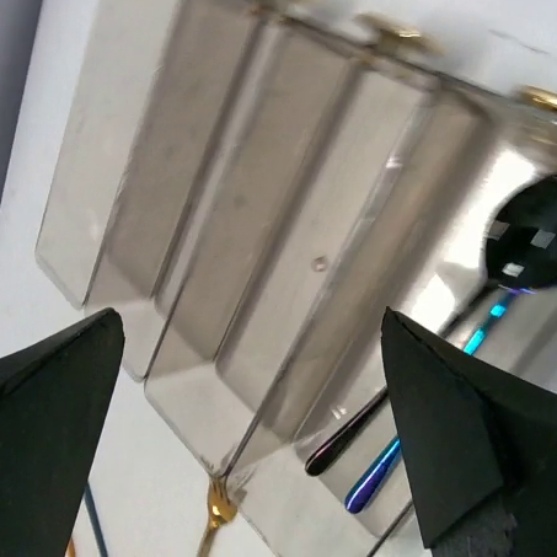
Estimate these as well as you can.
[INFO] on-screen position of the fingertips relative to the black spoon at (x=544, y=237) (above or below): Below.
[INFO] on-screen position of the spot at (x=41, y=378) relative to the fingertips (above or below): Below.
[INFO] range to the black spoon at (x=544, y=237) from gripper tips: 5.0 in.
